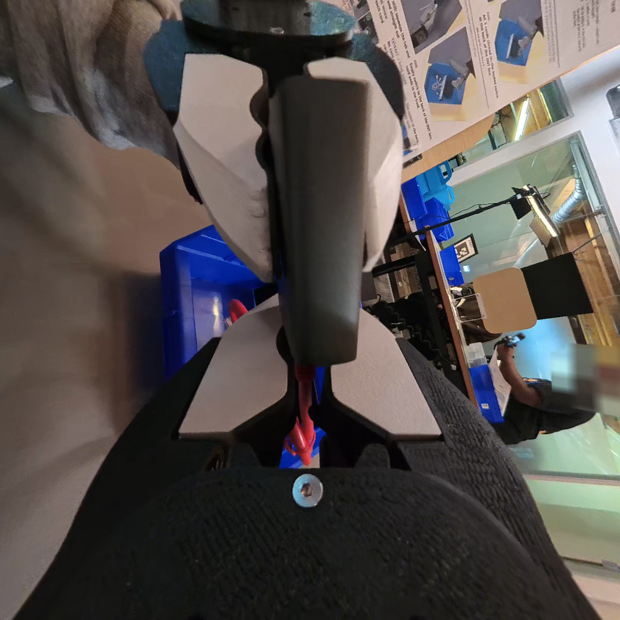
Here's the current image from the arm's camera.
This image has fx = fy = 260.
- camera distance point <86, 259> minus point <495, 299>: -1.253 metres
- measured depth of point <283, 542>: 0.043 metres
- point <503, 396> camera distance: 1.423 metres
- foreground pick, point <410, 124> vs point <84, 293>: point <84, 293>
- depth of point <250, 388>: 0.075 metres
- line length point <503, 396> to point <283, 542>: 1.796 metres
